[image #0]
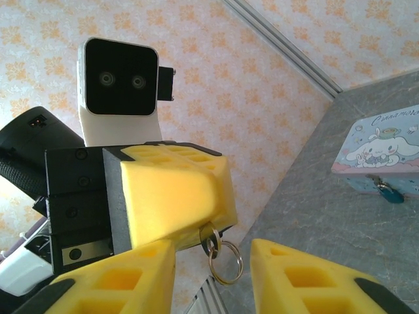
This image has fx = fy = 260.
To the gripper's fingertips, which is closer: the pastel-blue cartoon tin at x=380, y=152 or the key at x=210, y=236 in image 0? The key.
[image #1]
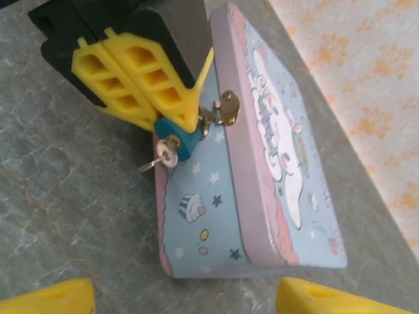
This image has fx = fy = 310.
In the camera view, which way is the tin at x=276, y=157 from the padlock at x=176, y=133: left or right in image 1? Right.
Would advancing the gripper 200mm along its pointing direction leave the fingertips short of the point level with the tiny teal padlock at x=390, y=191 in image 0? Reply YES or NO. YES.
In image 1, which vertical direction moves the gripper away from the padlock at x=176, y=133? Down.
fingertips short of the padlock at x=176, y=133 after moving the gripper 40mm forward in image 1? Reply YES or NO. YES.
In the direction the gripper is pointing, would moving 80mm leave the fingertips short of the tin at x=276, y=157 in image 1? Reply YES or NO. YES.
